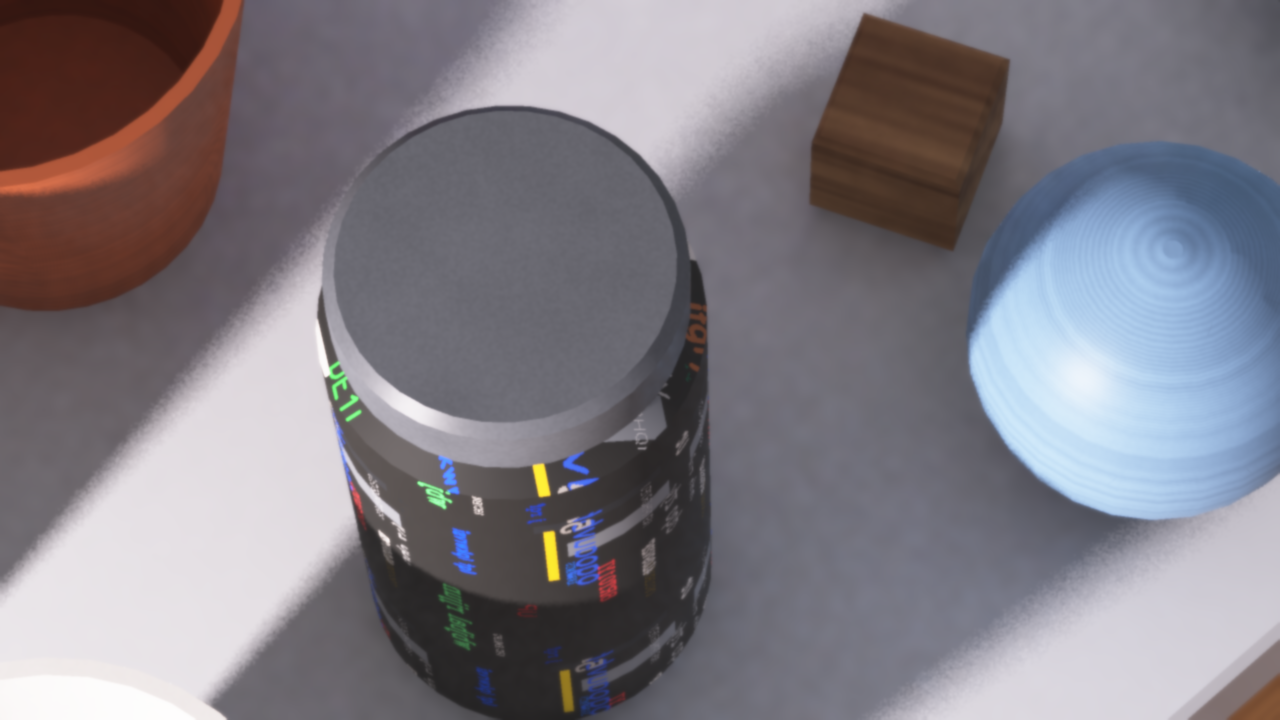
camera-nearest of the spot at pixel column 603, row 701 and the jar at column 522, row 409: the jar at column 522, row 409
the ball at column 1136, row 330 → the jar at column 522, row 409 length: 13 centimetres
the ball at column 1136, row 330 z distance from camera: 73 centimetres
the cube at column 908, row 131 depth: 79 centimetres
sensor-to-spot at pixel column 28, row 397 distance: 80 centimetres
